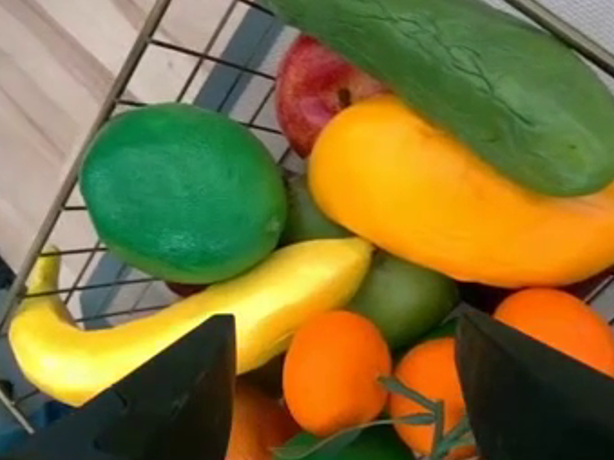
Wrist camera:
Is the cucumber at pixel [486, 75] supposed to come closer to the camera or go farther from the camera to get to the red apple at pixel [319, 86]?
Farther
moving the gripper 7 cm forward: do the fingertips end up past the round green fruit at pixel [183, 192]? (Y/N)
N
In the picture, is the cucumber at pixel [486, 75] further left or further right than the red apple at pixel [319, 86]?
Right
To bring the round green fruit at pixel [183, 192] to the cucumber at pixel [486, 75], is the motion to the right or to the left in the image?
Right
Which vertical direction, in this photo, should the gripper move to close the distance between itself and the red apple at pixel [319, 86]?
Up
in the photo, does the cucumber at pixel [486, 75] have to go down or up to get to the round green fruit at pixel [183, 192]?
Down
